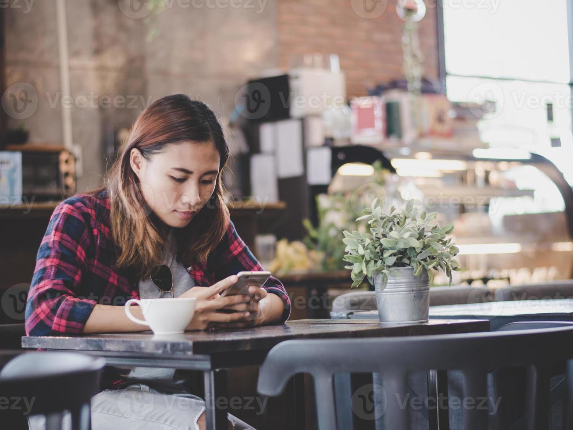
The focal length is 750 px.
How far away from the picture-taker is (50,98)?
5359 millimetres

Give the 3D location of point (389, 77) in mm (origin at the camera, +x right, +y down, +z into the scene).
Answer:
(995, -1327, 7228)

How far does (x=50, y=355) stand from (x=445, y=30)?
286 inches

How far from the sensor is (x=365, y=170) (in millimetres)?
5843

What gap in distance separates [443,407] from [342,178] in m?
3.98

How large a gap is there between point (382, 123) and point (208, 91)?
4.74 ft

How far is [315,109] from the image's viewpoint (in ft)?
18.5

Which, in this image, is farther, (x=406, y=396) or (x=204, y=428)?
(x=204, y=428)

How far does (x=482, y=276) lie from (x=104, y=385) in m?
4.88

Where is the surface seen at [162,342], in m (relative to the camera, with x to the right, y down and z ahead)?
(-0.22, 0.23, 1.35)

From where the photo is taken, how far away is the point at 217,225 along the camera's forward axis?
213 centimetres

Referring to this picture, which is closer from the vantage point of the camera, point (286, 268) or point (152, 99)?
point (286, 268)

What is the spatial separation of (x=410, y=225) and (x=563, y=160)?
7.44 metres

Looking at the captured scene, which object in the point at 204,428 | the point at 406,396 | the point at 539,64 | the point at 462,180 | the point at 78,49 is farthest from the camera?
the point at 539,64

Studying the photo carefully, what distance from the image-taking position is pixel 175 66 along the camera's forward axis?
5992 millimetres

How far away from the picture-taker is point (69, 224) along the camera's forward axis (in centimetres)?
184

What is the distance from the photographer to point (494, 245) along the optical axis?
21.2 ft

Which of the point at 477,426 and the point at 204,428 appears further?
the point at 204,428

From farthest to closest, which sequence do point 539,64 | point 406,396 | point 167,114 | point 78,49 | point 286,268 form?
point 539,64, point 78,49, point 286,268, point 167,114, point 406,396

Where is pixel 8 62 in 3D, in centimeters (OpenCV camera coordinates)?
(-195, -106, 523)

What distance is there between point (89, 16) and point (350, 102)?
86.8 inches

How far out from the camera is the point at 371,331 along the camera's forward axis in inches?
60.7

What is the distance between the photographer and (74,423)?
40.5 inches
